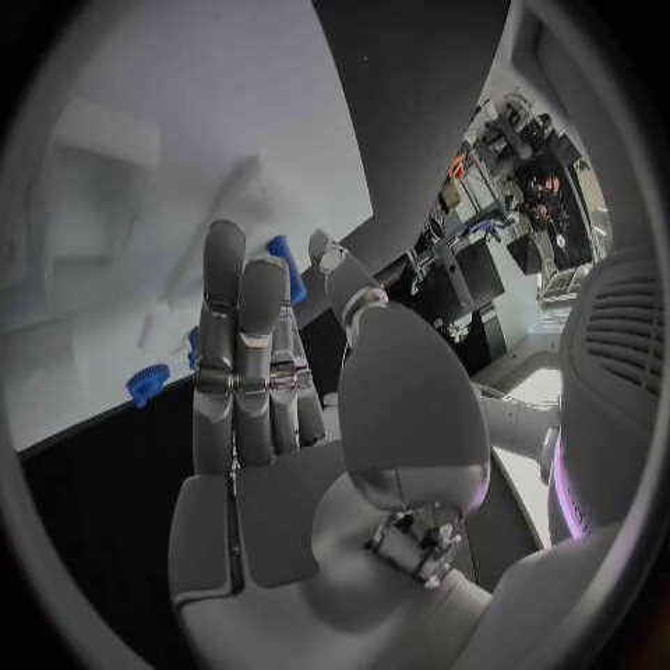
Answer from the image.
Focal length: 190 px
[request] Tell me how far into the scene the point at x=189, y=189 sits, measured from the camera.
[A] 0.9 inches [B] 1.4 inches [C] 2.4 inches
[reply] C
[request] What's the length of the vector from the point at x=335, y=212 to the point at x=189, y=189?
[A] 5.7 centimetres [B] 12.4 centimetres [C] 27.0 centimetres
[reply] B
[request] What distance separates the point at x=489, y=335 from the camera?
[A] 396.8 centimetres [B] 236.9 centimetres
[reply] B
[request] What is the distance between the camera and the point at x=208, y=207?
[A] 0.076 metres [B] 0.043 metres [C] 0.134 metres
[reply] A
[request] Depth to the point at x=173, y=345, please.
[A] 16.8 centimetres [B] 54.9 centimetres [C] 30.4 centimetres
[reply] A
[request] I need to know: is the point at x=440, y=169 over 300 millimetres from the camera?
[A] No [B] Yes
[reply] A
